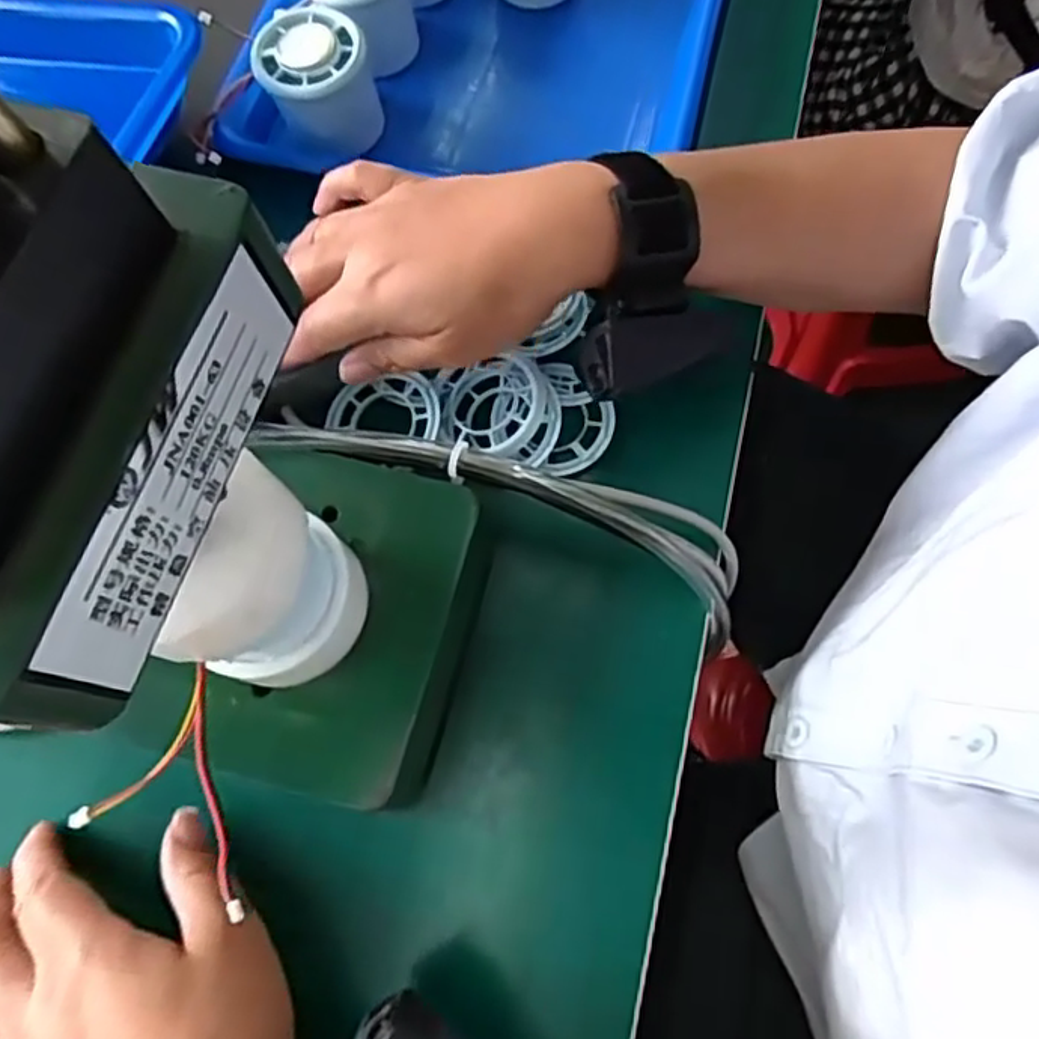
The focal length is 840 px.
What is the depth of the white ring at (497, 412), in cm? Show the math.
Endpoints: (445, 405), (547, 405)
Actual span ≈ 4.7 cm
Apparent span = 547 - 445 = 102 px
Distance from the camera = focal length * actual span / apparent span = 840 * 4.7 / 102 = 38.7 cm
